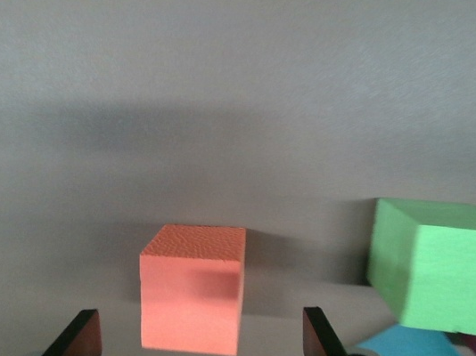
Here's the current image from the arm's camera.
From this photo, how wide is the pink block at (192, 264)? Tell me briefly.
The breadth of the pink block at (192, 264) is about 56 mm.

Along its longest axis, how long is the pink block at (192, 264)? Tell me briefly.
Physically, the pink block at (192, 264) is about 79 mm in length.

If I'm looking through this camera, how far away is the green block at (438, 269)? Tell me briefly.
The green block at (438, 269) lies at roughly 178 mm from the camera.

